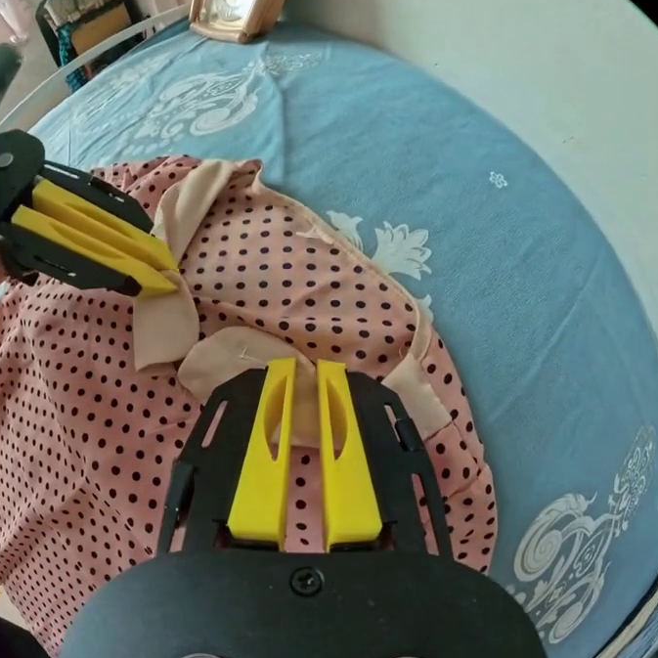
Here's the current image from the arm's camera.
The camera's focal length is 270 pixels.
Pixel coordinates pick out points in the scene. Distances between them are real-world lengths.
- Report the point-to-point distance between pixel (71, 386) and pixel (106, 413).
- About 0.043 metres.
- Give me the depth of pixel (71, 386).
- About 0.152 metres.
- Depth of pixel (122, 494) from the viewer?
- About 0.133 metres.
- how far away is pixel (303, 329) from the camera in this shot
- About 0.177 metres.
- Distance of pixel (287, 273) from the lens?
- About 0.194 metres.
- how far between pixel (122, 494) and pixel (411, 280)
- About 0.264 metres.
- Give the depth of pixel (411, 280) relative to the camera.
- About 0.202 metres.
